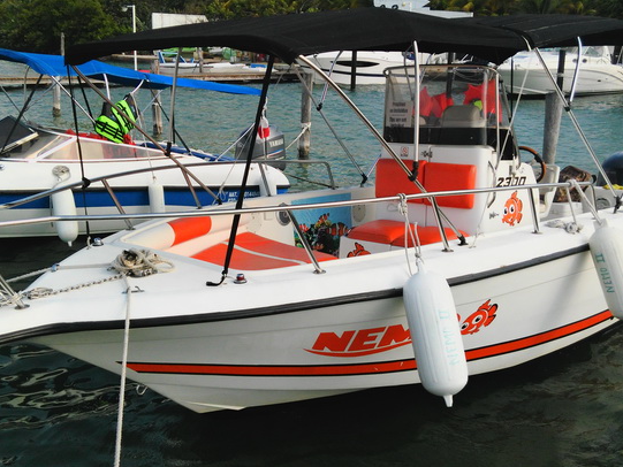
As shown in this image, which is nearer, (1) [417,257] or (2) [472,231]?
(1) [417,257]

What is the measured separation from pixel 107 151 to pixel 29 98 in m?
1.21

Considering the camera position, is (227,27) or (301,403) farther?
(301,403)

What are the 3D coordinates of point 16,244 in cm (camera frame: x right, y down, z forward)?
(-397, 15, 933)

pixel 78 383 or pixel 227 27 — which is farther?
pixel 78 383

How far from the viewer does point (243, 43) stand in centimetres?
381

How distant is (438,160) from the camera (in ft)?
18.4

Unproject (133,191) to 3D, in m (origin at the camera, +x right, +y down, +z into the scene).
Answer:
(-2.42, -0.57, 9.41)

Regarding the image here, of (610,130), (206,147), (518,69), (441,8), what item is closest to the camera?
(206,147)

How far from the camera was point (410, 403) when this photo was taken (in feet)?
16.9

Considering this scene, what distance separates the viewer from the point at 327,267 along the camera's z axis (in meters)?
4.55

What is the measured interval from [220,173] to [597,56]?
27.4 m

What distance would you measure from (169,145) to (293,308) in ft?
5.96

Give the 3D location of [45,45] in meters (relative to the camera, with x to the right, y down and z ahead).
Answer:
(-21.72, -15.38, 56.30)

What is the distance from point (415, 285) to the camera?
4158 mm

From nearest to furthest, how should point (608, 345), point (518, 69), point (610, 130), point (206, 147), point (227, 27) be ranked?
1. point (227, 27)
2. point (608, 345)
3. point (206, 147)
4. point (610, 130)
5. point (518, 69)

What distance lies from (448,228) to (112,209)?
565 cm

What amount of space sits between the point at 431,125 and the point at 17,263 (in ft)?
18.5

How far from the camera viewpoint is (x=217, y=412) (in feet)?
16.0

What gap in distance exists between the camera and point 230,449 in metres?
4.59

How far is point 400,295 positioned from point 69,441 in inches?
94.5

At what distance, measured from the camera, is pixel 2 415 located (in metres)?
5.00

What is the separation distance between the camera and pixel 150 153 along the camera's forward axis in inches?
388
